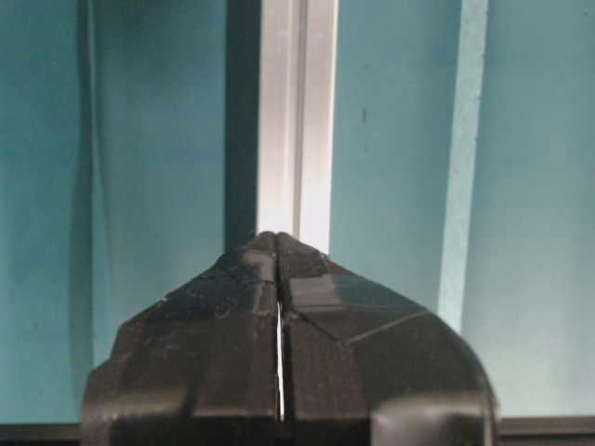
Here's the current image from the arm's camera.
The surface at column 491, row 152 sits 27.8 cm from the camera.
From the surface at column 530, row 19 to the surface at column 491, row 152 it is 6.2 cm.
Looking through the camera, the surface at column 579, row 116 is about 27.2 cm away.
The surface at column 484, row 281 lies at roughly 28.8 cm from the camera.
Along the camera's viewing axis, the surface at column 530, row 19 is 26.6 cm out.
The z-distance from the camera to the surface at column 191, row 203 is 28.8 cm.
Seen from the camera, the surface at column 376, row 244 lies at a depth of 28.7 cm.
